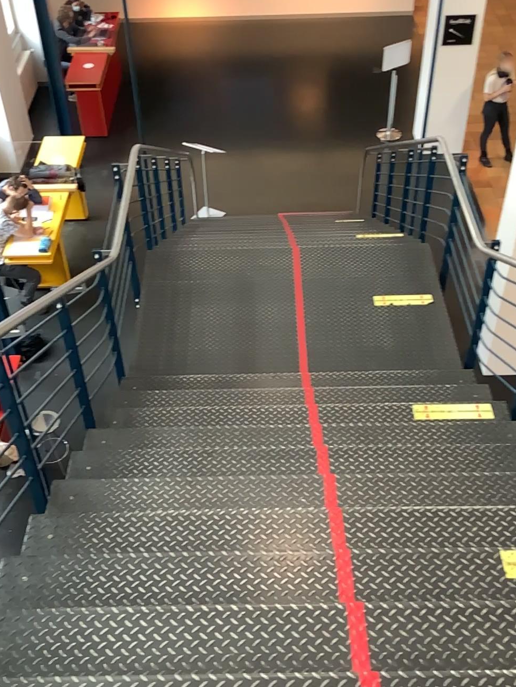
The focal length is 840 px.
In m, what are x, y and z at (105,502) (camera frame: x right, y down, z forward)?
(-0.60, 0.63, 3.35)

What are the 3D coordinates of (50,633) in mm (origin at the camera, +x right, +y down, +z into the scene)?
(-594, 830, 2420)

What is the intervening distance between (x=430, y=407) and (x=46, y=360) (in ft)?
6.53

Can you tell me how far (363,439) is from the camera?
4.03 meters

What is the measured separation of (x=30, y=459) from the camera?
3286 mm

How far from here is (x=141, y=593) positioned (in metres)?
2.62

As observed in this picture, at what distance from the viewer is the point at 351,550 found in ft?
9.68

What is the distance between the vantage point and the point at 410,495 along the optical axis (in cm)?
334

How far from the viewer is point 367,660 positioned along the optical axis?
7.56ft

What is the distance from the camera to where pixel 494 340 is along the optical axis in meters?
4.65

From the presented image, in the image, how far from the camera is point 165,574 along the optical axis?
2.75 metres

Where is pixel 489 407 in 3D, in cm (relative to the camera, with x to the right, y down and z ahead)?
(120, 33, 434)

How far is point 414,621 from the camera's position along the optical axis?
8.09 ft
